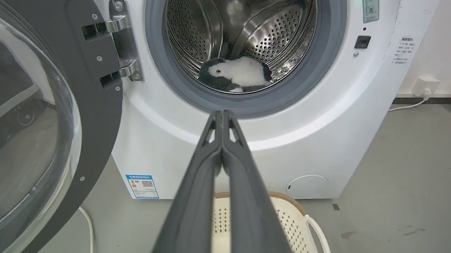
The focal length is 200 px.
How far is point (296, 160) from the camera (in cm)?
48.5
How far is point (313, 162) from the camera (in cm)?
49.0
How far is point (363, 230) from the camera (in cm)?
53.2
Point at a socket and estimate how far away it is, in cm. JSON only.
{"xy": [426, 82], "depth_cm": 94.4}
